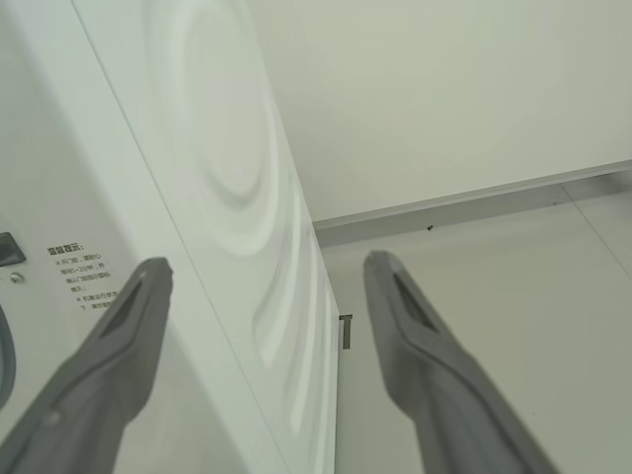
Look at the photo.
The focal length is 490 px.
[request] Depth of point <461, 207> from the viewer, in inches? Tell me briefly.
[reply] The estimated depth of point <461, 207> from the camera is 42.0 in.
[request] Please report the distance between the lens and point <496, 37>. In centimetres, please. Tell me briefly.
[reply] Point <496, 37> lies at roughly 77.6 cm from the camera.
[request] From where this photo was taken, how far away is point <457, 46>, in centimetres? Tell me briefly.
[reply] The distance from the camera to point <457, 46> is 78.2 cm.
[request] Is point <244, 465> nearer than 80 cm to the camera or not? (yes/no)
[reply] yes
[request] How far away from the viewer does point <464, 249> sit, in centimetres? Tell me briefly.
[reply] In camera coordinates, point <464, 249> has a depth of 95.2 cm.
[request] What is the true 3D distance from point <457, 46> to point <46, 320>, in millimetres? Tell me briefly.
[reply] Between point <457, 46> and point <46, 320>, the distance is 719 mm.
